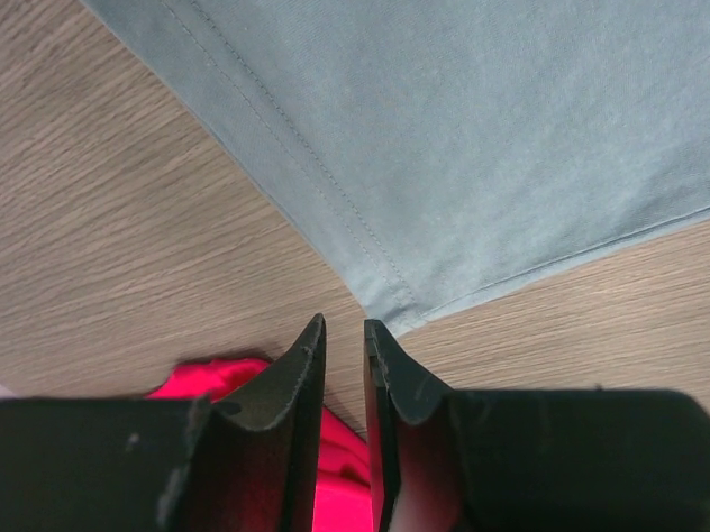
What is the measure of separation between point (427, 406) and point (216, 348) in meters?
0.179

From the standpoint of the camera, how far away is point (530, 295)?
180mm

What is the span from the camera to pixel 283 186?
159 millimetres

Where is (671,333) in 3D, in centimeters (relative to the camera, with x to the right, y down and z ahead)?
(13.4, 2.9, 18.4)

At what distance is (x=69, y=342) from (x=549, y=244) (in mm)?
250

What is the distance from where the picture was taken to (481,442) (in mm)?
32

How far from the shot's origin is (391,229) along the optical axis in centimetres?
16.6

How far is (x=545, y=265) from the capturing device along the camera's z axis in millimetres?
168

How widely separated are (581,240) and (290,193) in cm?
10.7

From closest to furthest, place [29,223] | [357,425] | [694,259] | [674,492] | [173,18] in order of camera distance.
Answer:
1. [674,492]
2. [173,18]
3. [694,259]
4. [29,223]
5. [357,425]

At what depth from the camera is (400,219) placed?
0.162 m

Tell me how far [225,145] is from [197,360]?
13.6 cm

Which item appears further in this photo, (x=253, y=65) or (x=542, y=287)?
(x=542, y=287)

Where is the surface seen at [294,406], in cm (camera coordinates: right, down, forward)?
(-1.0, 2.4, 7.3)

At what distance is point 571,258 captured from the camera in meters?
0.164

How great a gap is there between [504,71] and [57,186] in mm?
167

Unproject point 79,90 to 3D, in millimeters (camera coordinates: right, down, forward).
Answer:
(-90, -58, 144)

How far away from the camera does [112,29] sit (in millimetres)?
130

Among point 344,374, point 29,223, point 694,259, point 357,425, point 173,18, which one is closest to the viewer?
point 173,18

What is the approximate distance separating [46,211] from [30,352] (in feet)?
0.398

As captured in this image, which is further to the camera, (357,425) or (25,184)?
(357,425)

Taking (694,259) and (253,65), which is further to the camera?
(694,259)

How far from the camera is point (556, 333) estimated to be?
19.2 centimetres
